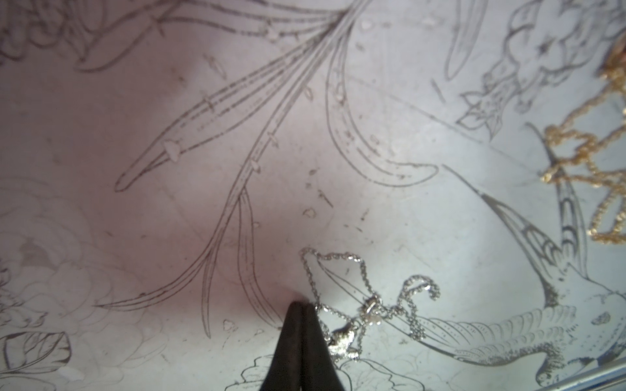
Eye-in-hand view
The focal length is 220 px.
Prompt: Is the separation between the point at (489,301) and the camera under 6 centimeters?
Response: No.

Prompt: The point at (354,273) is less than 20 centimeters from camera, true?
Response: Yes.

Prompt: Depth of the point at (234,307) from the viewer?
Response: 9.5 centimeters.

